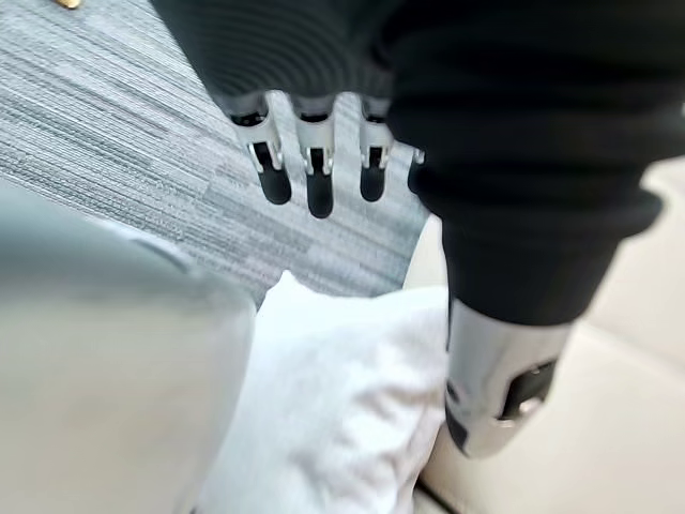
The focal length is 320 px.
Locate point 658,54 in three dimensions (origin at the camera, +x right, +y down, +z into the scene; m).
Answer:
(0.039, -0.027, 0.041)

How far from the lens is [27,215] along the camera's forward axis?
12.4 centimetres

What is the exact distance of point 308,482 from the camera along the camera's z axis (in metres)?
0.255

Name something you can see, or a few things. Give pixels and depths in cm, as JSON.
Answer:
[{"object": "white cushion", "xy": [343, 408], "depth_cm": 26.3}]

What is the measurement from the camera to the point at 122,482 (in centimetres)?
15.4

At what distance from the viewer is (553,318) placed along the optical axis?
66mm

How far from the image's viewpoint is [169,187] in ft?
1.714

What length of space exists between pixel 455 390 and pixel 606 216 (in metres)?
0.056

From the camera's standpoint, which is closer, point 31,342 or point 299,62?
point 299,62

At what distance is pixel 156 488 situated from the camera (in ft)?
0.557

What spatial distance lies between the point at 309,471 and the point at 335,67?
0.923 ft

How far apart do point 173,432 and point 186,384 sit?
26 mm

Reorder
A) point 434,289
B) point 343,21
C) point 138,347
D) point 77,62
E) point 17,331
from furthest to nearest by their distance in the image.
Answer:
point 77,62 > point 434,289 > point 138,347 > point 17,331 > point 343,21

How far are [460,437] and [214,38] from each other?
0.115 metres

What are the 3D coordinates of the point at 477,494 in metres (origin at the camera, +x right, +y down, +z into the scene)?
(0.113, 0.204, 0.292)

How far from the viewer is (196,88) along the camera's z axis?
0.560 metres

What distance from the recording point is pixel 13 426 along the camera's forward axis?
116 millimetres

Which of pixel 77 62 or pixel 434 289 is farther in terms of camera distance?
pixel 77 62
